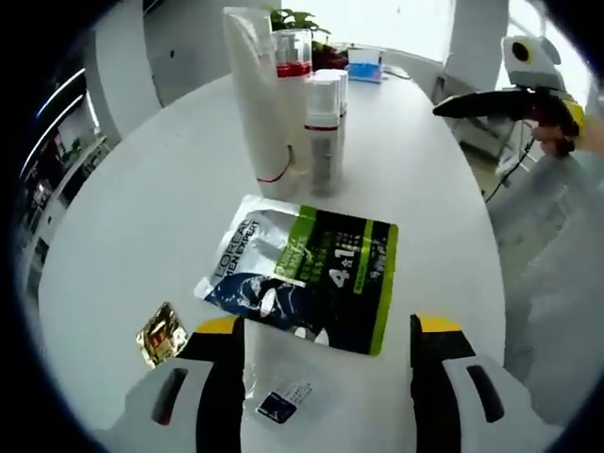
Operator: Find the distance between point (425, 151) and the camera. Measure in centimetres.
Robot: ~27.7 centimeters
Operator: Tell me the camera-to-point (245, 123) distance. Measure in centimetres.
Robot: ~12.7 centimeters
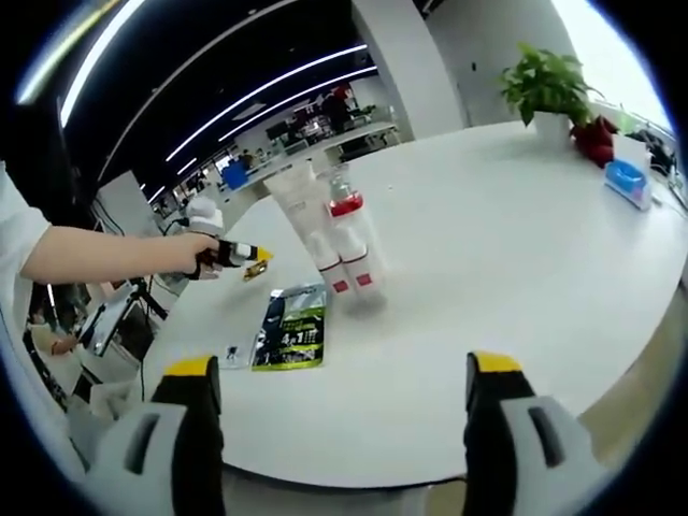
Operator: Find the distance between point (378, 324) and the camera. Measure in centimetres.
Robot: ~25.6 centimeters
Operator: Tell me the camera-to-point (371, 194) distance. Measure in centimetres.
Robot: ~59.0 centimeters
